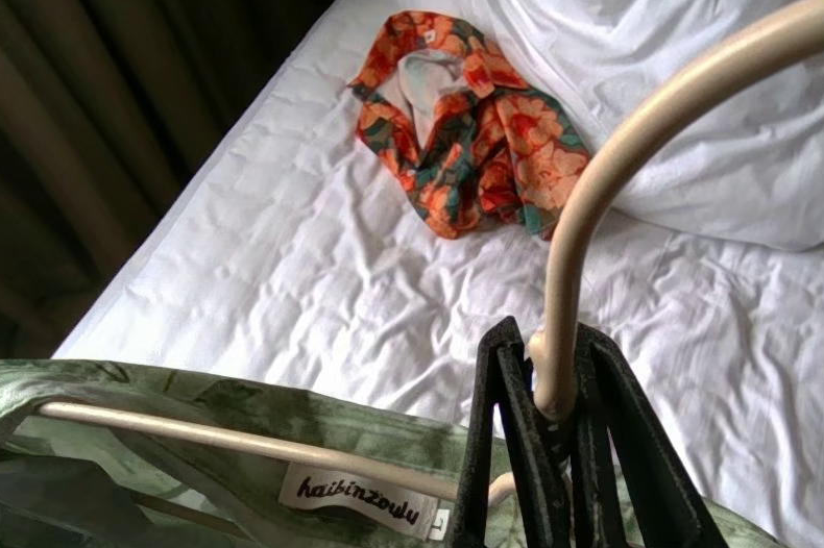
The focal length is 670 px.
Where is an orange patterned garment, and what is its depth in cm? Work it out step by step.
Position in the image: (470, 134)
Endpoints: (406, 193), (519, 75)
Size in the image = √((519 − 406)² + (193 − 75)²) = 163 px
True size ≈ 22.4 cm
Distance = focal length × true size ÷ size in the image = 670 × 22.4 ÷ 163 = 92.1 cm
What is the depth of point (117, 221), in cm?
153.4
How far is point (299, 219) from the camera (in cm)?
94.8
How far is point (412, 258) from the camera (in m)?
0.92
